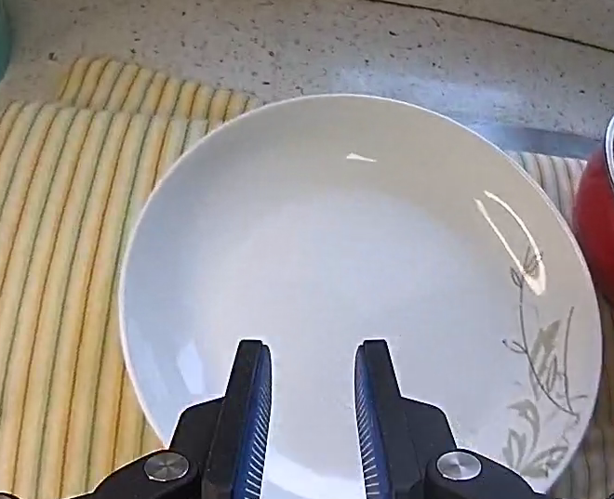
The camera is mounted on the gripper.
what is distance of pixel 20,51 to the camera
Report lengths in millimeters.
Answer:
293
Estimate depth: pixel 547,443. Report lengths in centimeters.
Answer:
19.0
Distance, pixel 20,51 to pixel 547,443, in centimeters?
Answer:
33.4
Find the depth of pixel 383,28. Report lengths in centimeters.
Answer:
34.7
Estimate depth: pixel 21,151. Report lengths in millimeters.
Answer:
226
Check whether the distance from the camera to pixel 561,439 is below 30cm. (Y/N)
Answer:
Y
